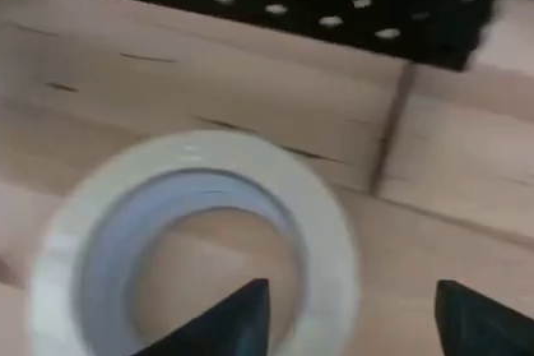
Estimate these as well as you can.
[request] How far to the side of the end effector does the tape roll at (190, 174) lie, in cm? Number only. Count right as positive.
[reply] -5.8
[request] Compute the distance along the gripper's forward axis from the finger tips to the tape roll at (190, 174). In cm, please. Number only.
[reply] 5.8
